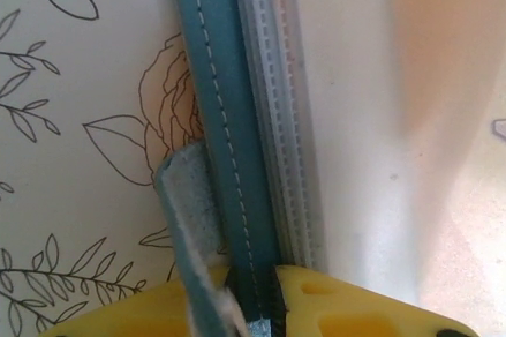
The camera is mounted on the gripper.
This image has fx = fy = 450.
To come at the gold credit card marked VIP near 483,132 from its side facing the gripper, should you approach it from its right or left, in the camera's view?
Left.
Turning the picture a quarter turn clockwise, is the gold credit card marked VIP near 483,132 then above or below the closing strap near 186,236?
Below.
